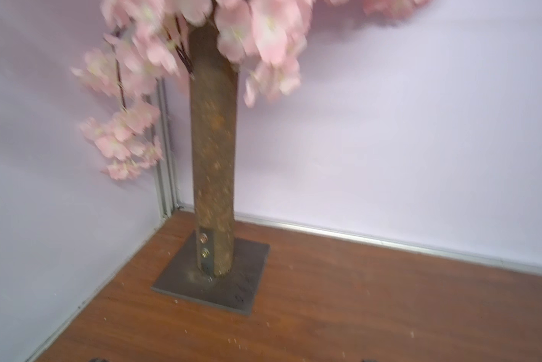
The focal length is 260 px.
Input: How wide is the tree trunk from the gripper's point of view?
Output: 4.8 centimeters
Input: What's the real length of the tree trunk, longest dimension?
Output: 27.2 centimeters
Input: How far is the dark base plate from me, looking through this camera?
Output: 33.9 centimeters
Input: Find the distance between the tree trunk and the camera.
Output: 24.4 centimeters
